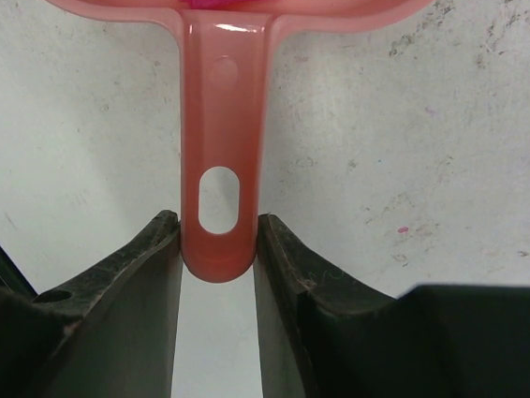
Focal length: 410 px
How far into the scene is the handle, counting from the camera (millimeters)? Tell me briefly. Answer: About 114 millimetres.
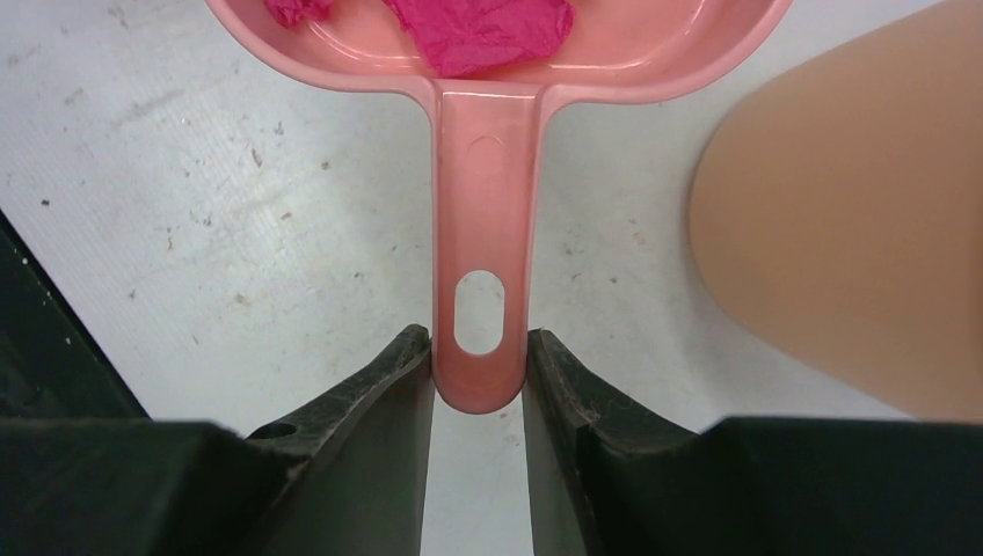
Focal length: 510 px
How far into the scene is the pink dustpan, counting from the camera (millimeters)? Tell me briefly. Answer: About 130 millimetres.
